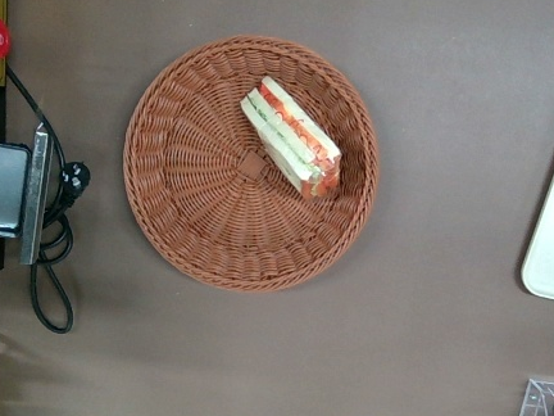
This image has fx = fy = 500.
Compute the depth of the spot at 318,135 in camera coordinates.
roughly 506 millimetres
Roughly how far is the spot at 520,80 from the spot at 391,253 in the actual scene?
roughly 261 millimetres
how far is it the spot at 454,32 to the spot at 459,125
roughly 108 millimetres
